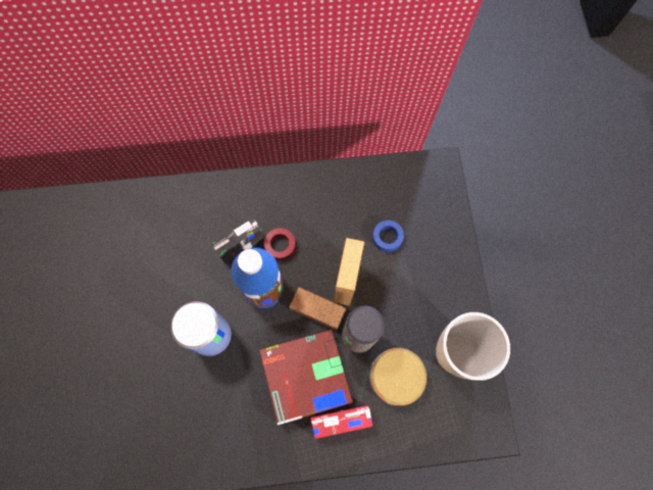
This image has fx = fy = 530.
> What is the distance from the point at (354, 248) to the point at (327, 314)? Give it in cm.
13.3
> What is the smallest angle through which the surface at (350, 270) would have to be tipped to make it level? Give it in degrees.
0
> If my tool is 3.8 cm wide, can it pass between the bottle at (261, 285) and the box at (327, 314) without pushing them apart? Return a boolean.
False
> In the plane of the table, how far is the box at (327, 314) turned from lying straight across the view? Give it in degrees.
24
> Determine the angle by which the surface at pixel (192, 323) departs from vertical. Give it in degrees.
90
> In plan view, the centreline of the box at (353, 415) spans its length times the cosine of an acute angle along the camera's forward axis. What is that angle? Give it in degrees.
76
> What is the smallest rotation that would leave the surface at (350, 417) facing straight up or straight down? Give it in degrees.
1
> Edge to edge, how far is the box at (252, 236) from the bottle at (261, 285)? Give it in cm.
3.7
